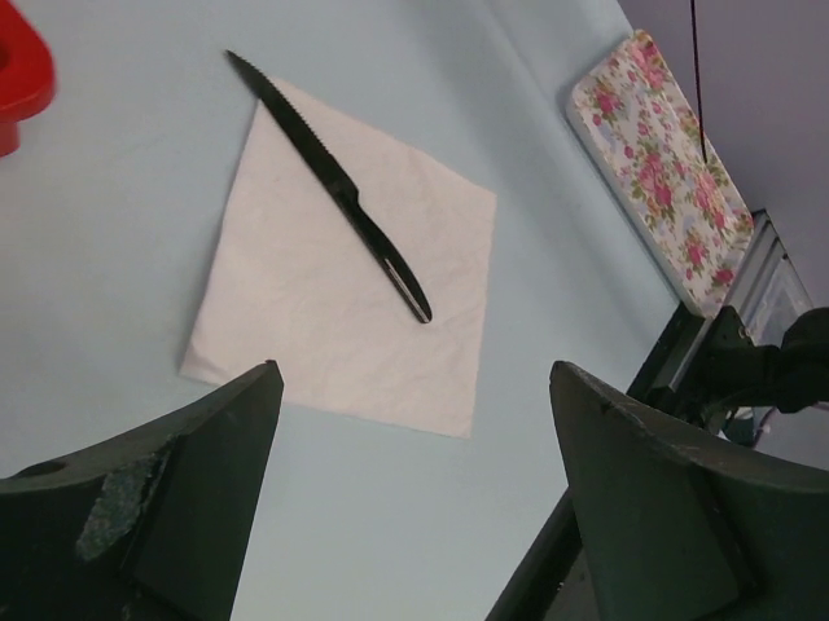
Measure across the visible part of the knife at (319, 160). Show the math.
Actual size: about 20.5 cm
Opposite edges: (247, 61), (432, 314)
Apparent size = sqrt((432 - 247)^2 + (314 - 61)^2) = 313 px
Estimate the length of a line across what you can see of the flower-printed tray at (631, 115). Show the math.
Actual size: about 29.7 cm
Opposite edges: (601, 63), (729, 288)
Apparent size = sqrt((729 - 601)^2 + (288 - 63)^2) = 259 px
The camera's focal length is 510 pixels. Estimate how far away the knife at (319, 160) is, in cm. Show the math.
Distance = focal length * actual size / apparent size = 510 * 20.5 / 313 = 33.4 cm
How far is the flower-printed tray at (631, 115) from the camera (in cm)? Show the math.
Distance = focal length * actual size / apparent size = 510 * 29.7 / 259 = 58.5 cm
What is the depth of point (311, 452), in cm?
30.1
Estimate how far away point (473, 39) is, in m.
0.446
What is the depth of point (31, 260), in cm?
24.3
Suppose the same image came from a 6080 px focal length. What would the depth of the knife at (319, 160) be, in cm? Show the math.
Distance = focal length * actual size / apparent size = 6080 * 20.5 / 313 = 398.2 cm
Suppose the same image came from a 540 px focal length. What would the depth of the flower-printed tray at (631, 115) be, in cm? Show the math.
Distance = focal length * actual size / apparent size = 540 * 29.7 / 259 = 61.9 cm
